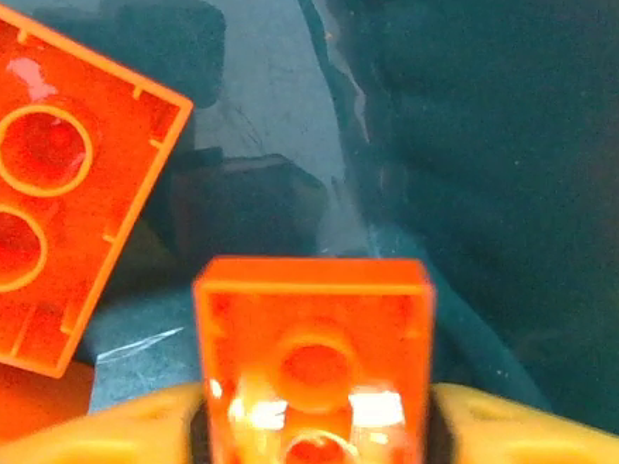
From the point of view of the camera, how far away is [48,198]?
0.275 feet

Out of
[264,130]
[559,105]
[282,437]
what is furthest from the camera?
[264,130]

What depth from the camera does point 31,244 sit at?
3.42 inches

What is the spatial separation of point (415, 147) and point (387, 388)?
4.3 centimetres

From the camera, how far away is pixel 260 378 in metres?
0.09

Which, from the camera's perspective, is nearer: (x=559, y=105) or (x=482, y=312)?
(x=559, y=105)

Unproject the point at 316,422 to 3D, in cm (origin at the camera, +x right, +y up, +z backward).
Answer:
(0.1, -2.9, -8.6)

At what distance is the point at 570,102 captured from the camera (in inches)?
2.53

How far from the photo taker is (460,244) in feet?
0.33

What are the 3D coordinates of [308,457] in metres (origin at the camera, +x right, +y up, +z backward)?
(0.000, -0.036, -0.090)

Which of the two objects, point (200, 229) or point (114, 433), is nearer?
point (114, 433)

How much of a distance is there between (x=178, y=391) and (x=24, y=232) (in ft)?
0.11

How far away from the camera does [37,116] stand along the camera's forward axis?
0.08m

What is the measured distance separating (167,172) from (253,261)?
0.03m

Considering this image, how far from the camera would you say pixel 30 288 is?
0.09 meters

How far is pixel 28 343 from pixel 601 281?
0.274 ft

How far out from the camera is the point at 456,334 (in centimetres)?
11.4
